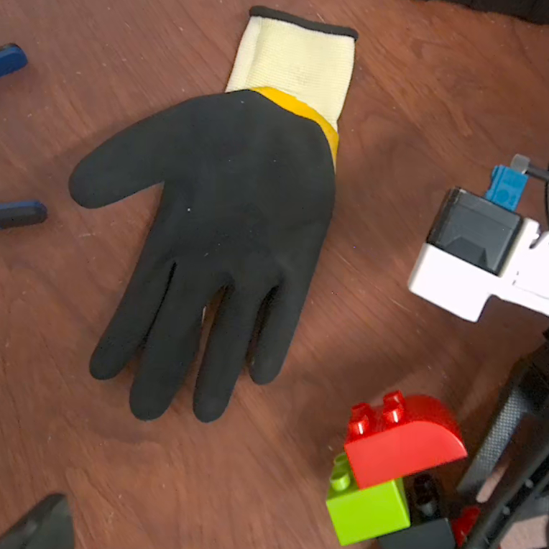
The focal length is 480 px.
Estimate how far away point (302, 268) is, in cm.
26.4
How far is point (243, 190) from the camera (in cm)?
28.9
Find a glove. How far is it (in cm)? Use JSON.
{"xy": [236, 151], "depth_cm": 29.2}
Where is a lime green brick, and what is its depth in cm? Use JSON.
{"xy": [366, 511], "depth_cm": 19.9}
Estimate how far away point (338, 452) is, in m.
0.259
